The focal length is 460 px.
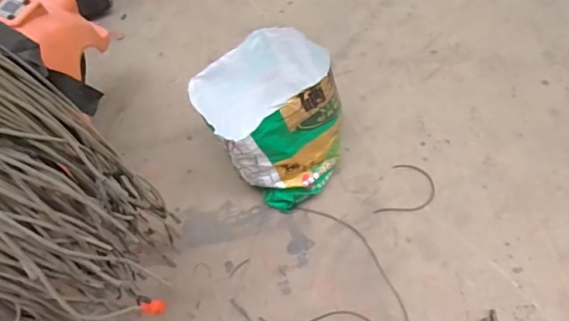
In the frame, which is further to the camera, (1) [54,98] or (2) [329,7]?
(2) [329,7]

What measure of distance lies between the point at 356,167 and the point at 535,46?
1.806 ft

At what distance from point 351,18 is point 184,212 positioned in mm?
643

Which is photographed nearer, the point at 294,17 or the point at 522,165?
the point at 522,165

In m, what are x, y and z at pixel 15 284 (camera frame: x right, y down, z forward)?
(-0.257, 0.118, 0.438)

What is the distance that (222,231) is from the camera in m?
0.90

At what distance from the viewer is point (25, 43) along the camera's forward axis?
1.797 ft

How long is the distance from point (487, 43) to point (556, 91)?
0.19 meters

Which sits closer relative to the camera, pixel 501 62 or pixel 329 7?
pixel 501 62

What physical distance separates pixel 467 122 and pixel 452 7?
340 millimetres

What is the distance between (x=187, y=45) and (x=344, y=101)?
1.405 ft

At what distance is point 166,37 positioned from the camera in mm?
1167

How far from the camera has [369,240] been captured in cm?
86.0

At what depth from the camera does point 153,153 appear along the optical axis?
3.242 feet

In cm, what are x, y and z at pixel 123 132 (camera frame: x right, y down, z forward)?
(-35.8, -6.3, 102.3)

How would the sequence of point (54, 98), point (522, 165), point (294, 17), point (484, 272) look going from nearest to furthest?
1. point (54, 98)
2. point (484, 272)
3. point (522, 165)
4. point (294, 17)

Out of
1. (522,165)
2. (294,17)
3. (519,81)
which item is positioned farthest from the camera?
(294,17)

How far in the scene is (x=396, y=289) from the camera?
82.2 centimetres

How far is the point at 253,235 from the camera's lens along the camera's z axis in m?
0.90

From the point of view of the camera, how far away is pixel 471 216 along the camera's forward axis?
877mm

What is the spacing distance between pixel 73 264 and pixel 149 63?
743 mm

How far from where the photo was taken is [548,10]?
1.16 metres

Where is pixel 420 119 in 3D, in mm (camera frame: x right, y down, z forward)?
(295, -88, 1005)
